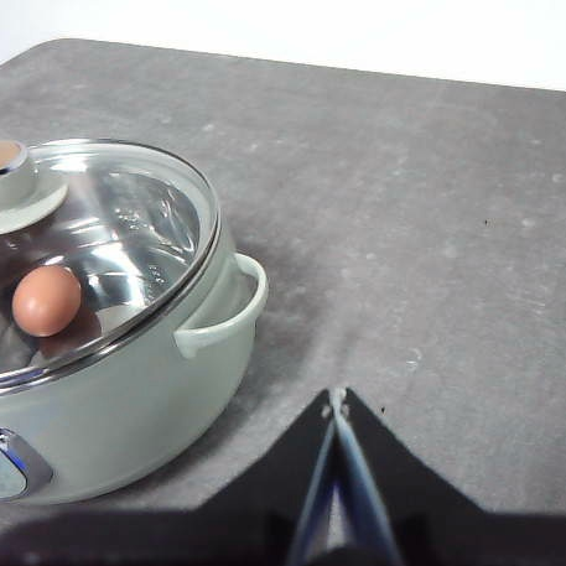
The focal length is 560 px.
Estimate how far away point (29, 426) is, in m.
0.292
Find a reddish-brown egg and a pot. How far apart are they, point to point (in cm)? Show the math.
Reddish-brown egg: pixel (48, 301), depth ≈ 38.7 cm
Pot: pixel (117, 383), depth ≈ 30.0 cm
Difference in the image plane ≈ 9.2 cm
Depth difference = 38.7 - 30.0 = 8.7 cm
Total distance = sqrt(difference in the image plane^2 + depth difference^2) = sqrt(9.2^2 + 8.7^2) = 12.7 cm
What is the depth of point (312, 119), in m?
0.702
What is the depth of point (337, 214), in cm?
56.7
